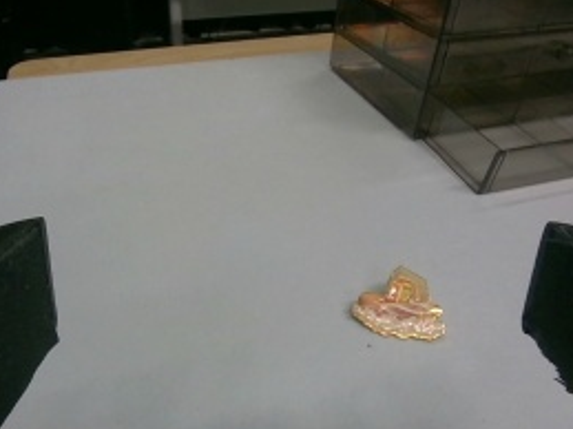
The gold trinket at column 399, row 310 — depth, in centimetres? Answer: 21.4 cm
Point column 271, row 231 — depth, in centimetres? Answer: 26.0 cm
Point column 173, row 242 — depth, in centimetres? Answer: 24.6 cm
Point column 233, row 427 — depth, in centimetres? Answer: 17.3 cm
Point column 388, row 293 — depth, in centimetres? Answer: 21.9 cm
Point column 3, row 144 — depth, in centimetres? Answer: 30.6 cm
